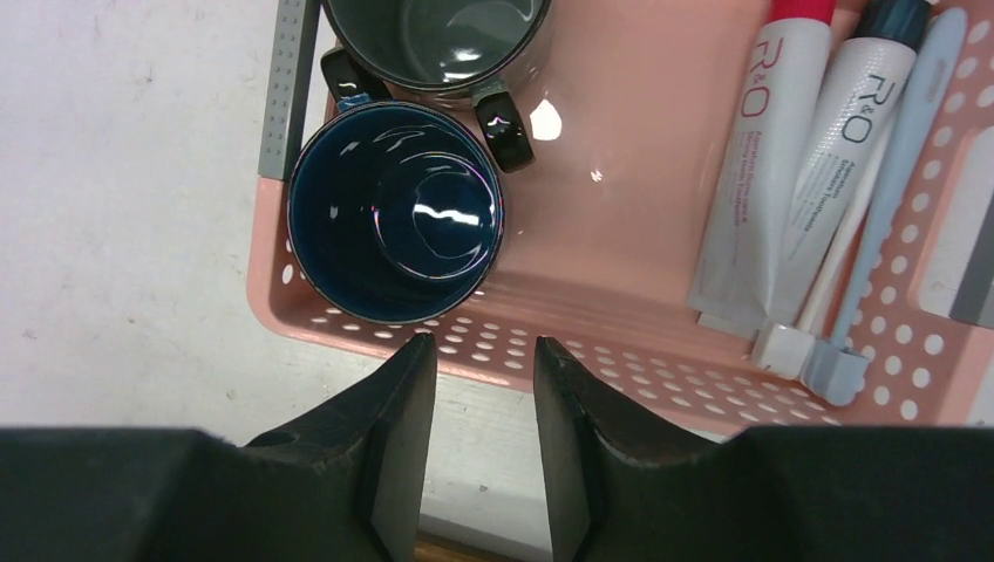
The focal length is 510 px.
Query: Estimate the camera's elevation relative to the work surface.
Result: About 28.6 cm.
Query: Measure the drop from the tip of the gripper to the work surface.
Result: About 14.2 cm.
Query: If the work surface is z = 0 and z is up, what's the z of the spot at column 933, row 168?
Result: About 4.0 cm.
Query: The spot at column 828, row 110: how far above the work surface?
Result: About 2.8 cm.
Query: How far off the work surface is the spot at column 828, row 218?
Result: About 2.3 cm.
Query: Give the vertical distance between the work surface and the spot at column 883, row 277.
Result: About 3.6 cm.
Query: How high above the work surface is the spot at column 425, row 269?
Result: About 2.1 cm.
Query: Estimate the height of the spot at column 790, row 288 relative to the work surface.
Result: About 1.5 cm.
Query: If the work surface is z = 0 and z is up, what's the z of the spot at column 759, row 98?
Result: About 2.8 cm.
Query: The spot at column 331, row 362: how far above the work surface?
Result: About 0.0 cm.
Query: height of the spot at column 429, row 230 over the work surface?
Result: About 1.8 cm.
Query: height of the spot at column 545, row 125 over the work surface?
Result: About 0.0 cm.
